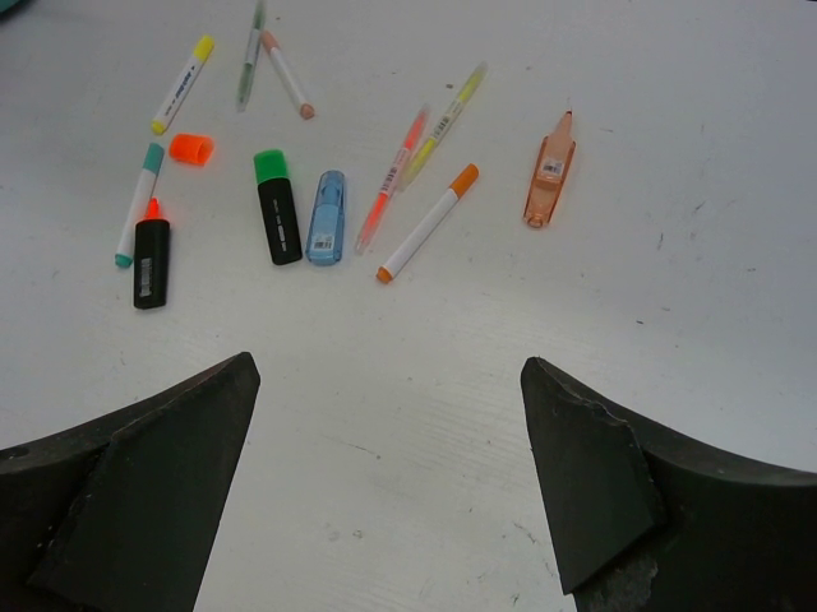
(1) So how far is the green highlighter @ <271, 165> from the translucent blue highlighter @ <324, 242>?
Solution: Roughly 0.094 meters.
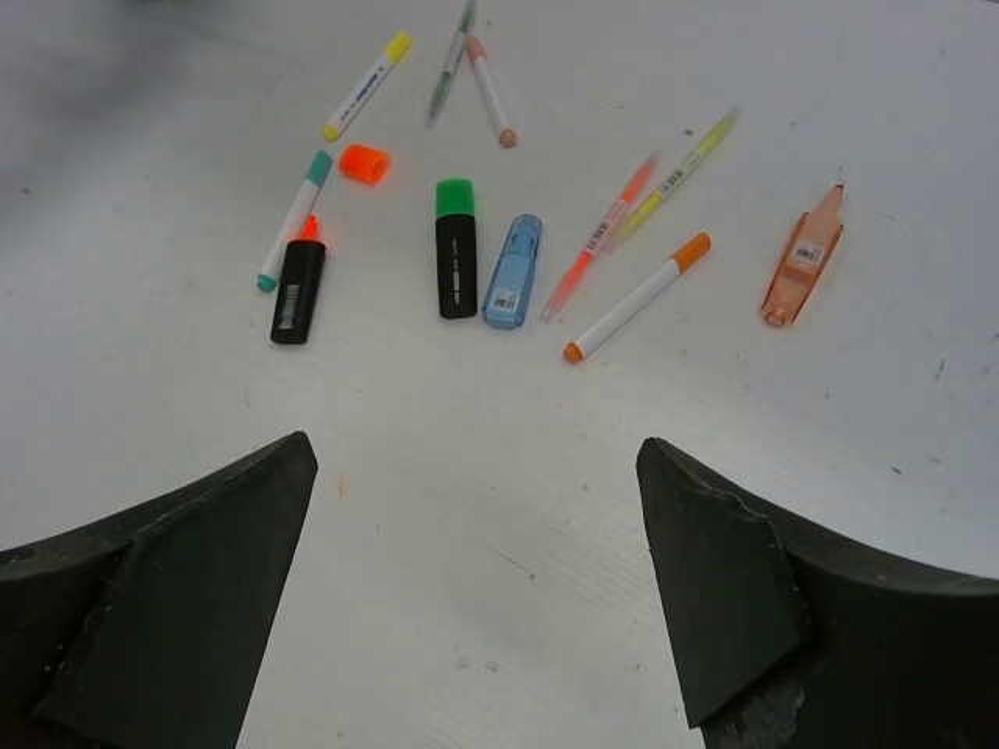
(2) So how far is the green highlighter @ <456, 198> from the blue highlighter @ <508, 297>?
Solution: Roughly 0.089 meters.
